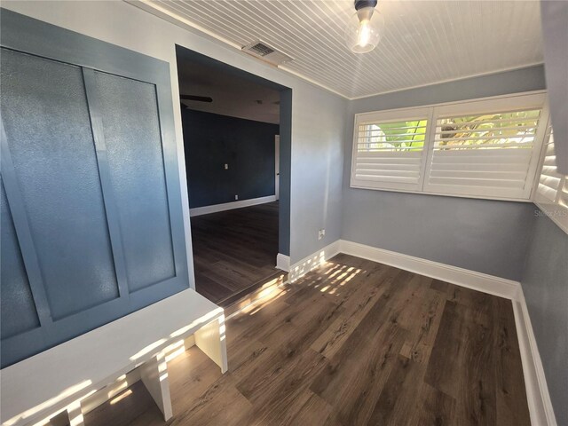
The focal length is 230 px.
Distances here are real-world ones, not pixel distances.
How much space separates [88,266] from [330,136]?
266 cm

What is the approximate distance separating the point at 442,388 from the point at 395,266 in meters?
1.70

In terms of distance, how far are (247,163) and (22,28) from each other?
209 inches

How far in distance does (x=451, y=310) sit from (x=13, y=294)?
311cm

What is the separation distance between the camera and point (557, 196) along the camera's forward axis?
1.49m

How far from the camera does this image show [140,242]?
4.70 feet

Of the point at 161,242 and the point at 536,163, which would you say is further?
the point at 536,163

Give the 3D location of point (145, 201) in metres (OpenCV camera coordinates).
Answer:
(-0.86, -0.07, 1.41)

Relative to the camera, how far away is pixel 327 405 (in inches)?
53.7

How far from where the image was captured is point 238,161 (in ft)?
19.6

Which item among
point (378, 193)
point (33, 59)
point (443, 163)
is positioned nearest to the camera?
point (33, 59)

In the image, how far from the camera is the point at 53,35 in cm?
103

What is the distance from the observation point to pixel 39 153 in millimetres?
1043

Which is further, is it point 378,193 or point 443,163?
point 378,193

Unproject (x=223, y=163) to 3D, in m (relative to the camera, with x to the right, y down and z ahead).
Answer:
(-1.49, -1.21, 5.62)

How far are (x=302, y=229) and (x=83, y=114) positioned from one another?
211 centimetres

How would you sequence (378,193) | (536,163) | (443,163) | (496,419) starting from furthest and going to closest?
(378,193)
(443,163)
(536,163)
(496,419)

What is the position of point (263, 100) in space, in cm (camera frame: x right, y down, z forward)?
(-37, -197, 403)

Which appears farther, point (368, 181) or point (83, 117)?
point (368, 181)

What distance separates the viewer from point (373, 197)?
3.12 m

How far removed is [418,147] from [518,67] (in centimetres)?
97

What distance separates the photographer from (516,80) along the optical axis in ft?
6.79

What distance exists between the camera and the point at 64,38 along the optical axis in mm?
1053
